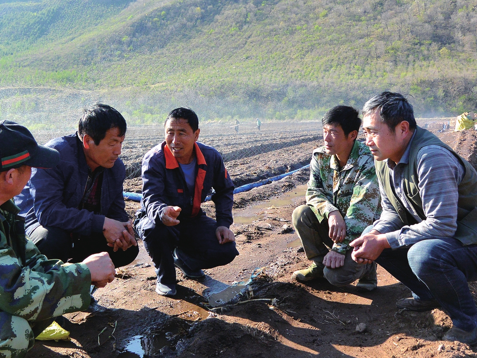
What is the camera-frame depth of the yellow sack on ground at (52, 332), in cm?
294.3
